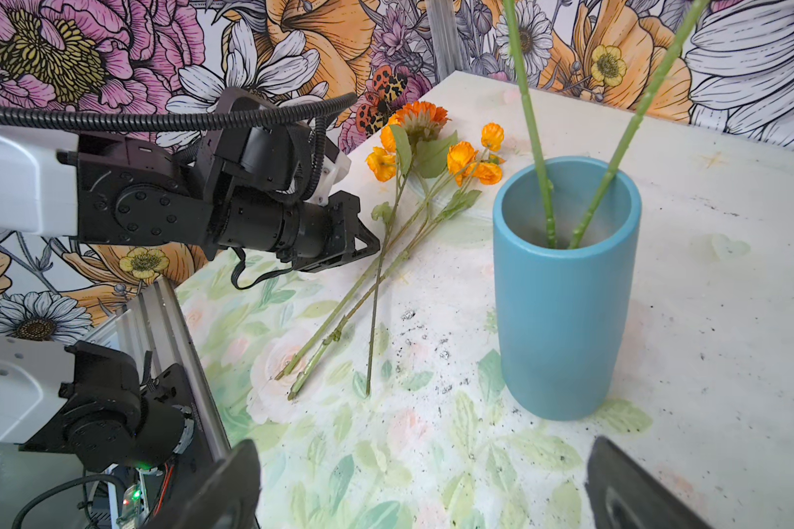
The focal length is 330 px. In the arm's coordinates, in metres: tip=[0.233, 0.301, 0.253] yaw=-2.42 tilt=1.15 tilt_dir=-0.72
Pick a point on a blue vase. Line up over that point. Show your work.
Blue vase: at (561, 292)
Spot straight below the gripper: (496, 514)
Error right in the image ~ 0.060 m
Error up in the image ~ 0.076 m
Image right, in the arm's axes = (cos(yaw), sin(yaw)) = (cos(-2.42), sin(-2.42)) = (-0.751, -0.661)
Image up, in the arm's axes = (-sin(yaw), cos(yaw)) = (0.661, -0.751)
Move = error right * image right + error up * image up = 0.060 * (-0.751, -0.661) + 0.076 * (0.661, -0.751) = (0.005, -0.097) m
New position = tip + move = (0.233, 0.301) + (0.005, -0.097) = (0.238, 0.204) m
Distance to move = sqrt(0.005**2 + (-0.097)**2) = 0.097 m
Lined up before moving (within 0.02 m)? 0.097 >= 0.02, so no
